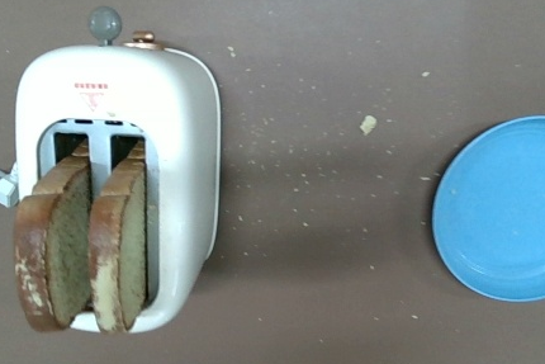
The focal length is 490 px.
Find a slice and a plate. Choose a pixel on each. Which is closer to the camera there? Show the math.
Slice: at (53, 284), depth ≈ 30.8 cm
Plate: at (531, 207), depth ≈ 52.0 cm
Compare the depths: 30.8 < 52.0
Answer: slice
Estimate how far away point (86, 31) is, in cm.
48.5
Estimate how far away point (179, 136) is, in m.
0.355
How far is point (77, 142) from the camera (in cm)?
38.2
